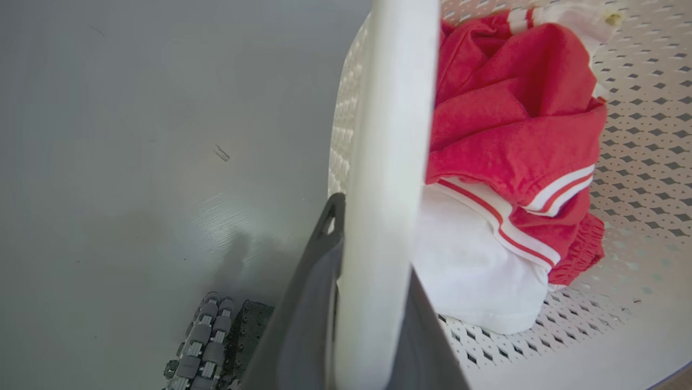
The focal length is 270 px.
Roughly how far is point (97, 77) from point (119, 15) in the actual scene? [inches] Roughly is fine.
Taking depth into account, point (97, 77) and point (119, 15) are 3 in apart.
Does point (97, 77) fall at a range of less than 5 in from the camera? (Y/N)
N
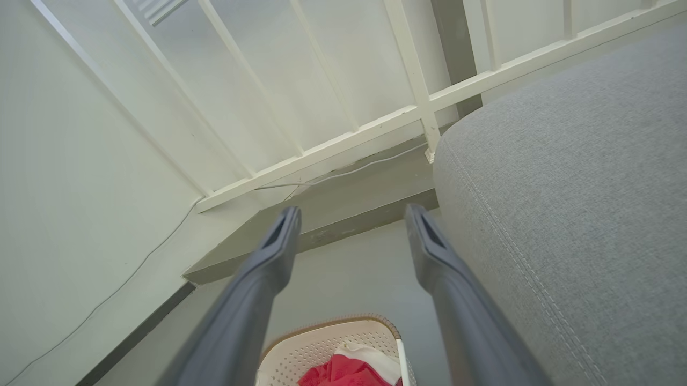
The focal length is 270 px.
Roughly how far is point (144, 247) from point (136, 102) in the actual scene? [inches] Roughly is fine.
Taking depth into account, point (144, 247) and point (136, 102) are 19 in apart.
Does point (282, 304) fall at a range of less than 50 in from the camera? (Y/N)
Y
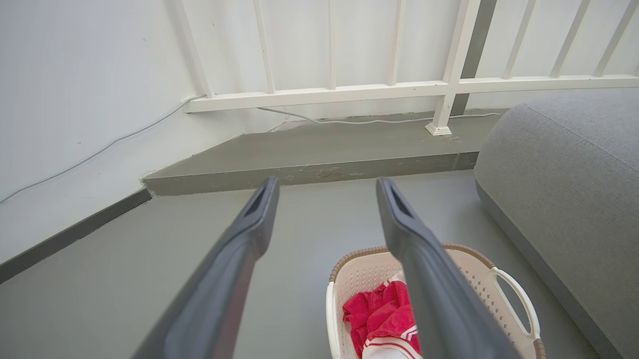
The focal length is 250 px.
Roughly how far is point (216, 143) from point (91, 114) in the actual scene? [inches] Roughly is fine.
Taking depth into account, point (216, 143) and point (91, 114) are 14 in apart.
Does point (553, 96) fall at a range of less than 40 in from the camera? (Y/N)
Y
